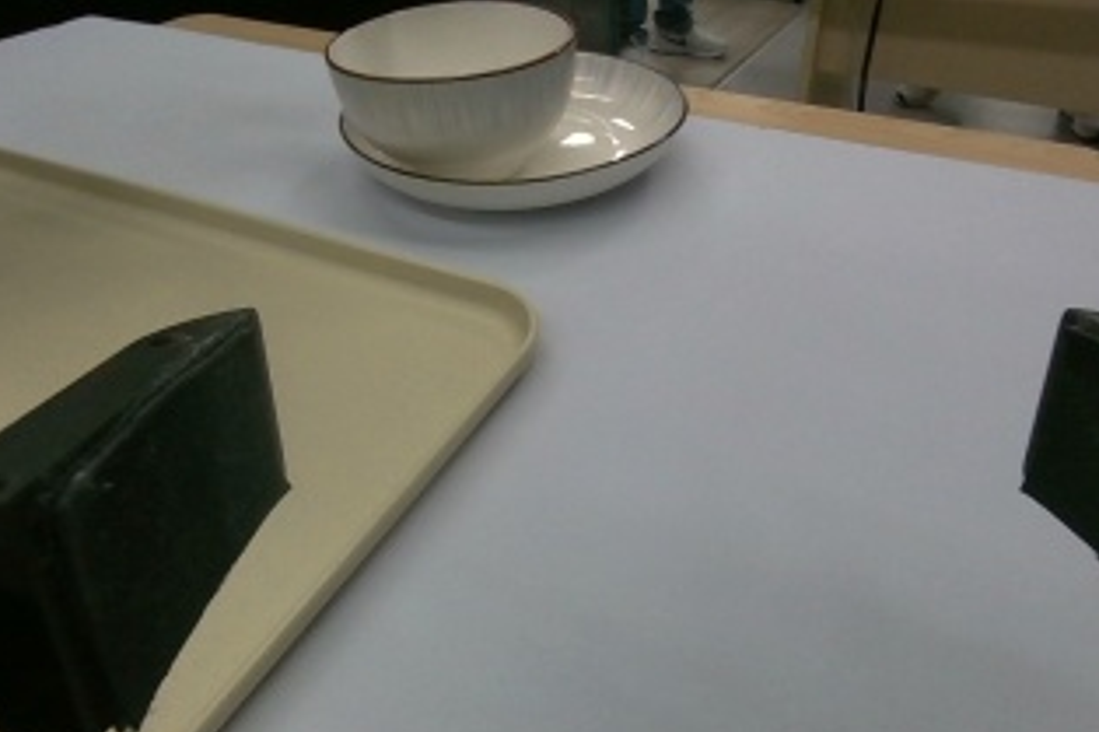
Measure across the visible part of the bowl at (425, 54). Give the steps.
Physical span ≈ 10.1 cm
Edges: (337, 89), (568, 89)
Apparent span = 568 − 337 = 231 px
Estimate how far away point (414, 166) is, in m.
0.351
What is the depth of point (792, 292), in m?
0.318
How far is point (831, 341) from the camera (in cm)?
29.1
